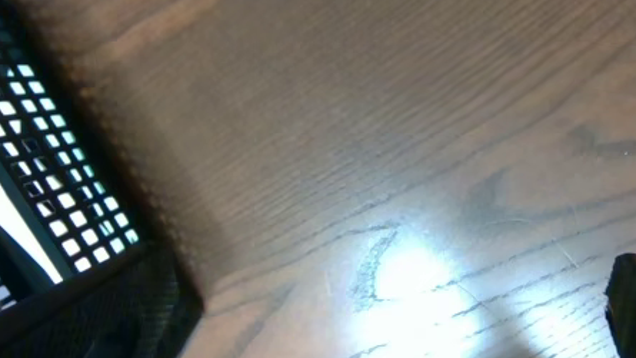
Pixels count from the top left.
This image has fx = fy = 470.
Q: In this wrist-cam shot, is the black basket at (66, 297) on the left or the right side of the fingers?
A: left
